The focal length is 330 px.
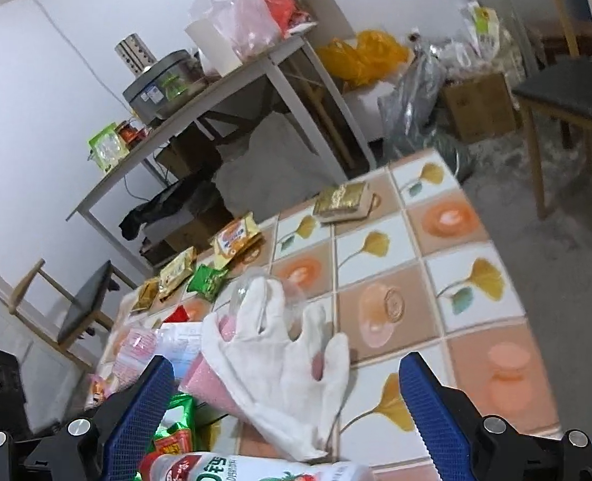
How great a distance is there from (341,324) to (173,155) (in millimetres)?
1804

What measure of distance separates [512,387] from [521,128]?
4.557 feet

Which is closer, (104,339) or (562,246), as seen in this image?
(562,246)

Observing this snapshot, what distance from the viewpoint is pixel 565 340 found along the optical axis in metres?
0.51

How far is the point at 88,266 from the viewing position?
1.73 m

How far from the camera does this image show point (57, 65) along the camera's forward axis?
5.758 feet

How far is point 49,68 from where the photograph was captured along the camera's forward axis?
1.70m

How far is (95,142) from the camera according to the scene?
1174mm

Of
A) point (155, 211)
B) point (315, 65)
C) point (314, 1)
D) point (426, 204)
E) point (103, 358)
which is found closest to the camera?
point (426, 204)

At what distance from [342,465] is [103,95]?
2.87 meters

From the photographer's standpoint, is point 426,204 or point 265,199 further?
point 265,199

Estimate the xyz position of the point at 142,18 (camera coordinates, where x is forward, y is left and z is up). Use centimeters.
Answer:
(172.8, 107.1, 163.0)

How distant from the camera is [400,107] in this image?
1.20m

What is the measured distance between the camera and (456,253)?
292 millimetres

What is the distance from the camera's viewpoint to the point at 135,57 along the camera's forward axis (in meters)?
0.90

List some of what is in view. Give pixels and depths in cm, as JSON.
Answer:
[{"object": "white glove", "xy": [280, 345], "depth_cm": 25.4}]

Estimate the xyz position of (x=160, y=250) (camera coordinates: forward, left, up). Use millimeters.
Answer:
(1965, 870, -49)

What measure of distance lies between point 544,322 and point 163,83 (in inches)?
50.46
